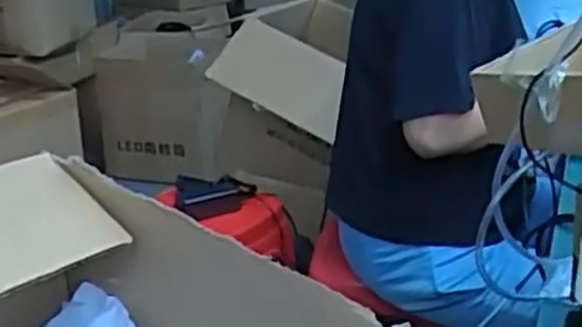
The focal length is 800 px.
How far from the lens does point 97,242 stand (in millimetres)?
703

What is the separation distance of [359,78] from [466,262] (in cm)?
39.9

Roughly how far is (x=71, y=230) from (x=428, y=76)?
75.9cm

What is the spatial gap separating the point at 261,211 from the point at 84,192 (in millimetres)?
998

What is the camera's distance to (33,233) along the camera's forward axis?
2.372 ft

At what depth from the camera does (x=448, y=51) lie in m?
1.280

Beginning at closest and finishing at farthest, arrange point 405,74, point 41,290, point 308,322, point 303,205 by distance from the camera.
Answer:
point 308,322 < point 41,290 < point 405,74 < point 303,205

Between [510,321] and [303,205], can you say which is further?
[303,205]

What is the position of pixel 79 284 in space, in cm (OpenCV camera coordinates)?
(-22.6, 13.0, 85.7)

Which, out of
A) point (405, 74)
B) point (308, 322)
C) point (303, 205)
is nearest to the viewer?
point (308, 322)

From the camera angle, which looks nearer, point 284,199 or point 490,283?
point 490,283

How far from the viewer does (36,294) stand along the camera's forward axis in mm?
829

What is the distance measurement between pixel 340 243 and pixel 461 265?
0.274 metres

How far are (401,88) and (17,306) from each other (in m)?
0.766

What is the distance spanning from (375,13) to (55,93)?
67.25 inches

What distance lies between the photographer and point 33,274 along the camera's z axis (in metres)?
0.669

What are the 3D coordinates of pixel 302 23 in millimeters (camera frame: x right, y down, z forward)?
(32, -384, 2203)

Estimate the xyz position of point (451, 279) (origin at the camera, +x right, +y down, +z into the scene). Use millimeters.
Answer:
(249, 180, 1240)

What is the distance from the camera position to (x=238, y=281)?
2.109 ft

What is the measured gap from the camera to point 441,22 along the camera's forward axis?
1.252 m

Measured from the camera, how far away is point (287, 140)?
196.9 cm

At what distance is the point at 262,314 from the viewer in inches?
24.69

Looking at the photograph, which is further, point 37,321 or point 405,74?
point 405,74
